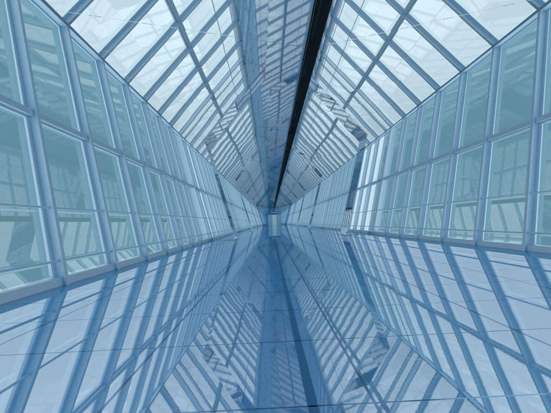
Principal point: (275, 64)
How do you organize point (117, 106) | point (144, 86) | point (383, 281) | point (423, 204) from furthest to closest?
point (117, 106) → point (423, 204) → point (144, 86) → point (383, 281)

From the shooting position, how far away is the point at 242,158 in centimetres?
2500

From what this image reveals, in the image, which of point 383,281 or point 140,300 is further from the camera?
point 383,281

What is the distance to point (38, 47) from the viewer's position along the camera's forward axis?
120 ft

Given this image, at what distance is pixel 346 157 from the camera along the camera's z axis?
94.8ft

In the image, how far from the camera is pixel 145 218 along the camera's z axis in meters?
23.6

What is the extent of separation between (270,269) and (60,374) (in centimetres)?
472

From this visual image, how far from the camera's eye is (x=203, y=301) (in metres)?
4.01

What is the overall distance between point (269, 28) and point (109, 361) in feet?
18.9

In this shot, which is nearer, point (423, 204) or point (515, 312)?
point (515, 312)

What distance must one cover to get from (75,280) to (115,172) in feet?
69.3

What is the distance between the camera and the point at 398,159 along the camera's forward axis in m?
18.1

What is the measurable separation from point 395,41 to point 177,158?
11.8m

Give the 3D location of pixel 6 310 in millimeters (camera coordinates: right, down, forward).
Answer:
(-2364, 2160, 4007)

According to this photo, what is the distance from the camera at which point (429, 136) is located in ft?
108

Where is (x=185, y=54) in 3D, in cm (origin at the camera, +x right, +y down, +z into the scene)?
(-188, -21, 956)

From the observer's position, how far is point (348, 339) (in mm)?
2545

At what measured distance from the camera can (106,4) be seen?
7712 millimetres

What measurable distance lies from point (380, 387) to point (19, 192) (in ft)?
109

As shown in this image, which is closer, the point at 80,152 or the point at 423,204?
the point at 423,204

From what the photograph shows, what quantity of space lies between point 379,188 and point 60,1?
3220 cm

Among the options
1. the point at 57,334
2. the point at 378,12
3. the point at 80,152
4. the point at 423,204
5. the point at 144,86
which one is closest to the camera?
the point at 57,334

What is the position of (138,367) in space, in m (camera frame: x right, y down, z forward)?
(-0.66, 1.46, 2.20)
